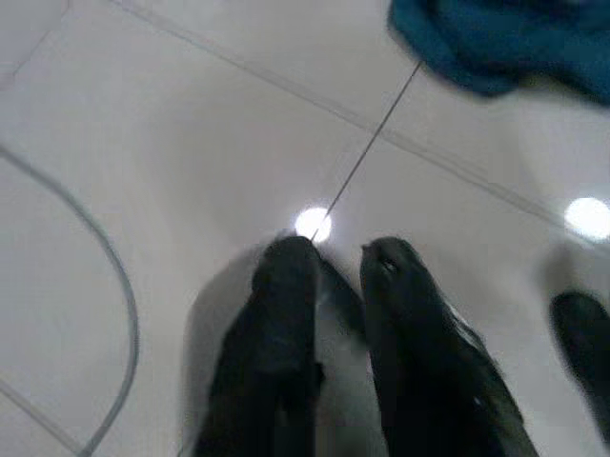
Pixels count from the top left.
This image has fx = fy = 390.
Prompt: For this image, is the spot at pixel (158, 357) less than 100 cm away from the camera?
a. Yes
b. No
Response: a

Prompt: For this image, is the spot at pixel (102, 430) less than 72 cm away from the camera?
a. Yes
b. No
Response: a

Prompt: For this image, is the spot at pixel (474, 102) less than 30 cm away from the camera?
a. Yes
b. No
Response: b

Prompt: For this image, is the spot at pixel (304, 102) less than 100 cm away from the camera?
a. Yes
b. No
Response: a

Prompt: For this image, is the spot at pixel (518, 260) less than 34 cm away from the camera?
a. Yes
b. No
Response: b

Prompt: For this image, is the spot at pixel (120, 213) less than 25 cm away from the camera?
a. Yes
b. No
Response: b

